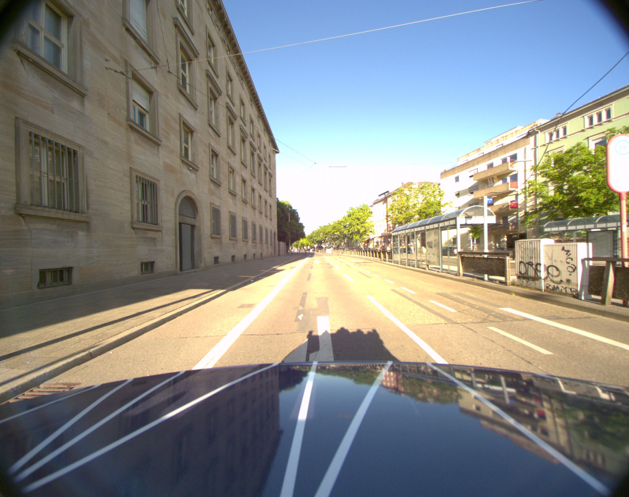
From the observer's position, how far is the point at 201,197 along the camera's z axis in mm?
14439

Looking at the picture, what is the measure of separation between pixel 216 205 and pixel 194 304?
38.6ft

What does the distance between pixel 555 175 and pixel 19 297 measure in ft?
115

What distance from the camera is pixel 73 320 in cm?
503

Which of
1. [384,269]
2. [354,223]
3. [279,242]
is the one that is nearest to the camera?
[384,269]

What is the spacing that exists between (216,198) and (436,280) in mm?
15326

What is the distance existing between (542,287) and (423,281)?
4.20 m

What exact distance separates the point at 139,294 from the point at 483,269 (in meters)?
12.3

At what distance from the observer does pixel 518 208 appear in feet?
98.6

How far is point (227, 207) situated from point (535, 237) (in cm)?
3694

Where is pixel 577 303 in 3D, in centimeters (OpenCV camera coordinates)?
(622, 125, 524)

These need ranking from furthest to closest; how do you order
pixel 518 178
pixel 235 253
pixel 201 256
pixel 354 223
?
pixel 354 223 → pixel 518 178 → pixel 235 253 → pixel 201 256

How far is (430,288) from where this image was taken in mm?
8241

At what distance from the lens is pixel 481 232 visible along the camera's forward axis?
33.8 metres

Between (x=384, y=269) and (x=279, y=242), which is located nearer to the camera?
(x=384, y=269)

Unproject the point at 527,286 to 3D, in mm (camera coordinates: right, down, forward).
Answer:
(6203, 1055, 6473)

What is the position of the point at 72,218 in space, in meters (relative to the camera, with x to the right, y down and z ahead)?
(-7.30, -0.97, 6.63)

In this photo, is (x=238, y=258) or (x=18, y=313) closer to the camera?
(x=18, y=313)

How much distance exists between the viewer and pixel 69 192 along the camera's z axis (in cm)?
679

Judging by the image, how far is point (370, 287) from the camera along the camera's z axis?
8844 mm

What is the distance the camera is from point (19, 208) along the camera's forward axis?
554 cm

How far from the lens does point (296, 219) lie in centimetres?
6208

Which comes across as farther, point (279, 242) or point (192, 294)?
point (279, 242)
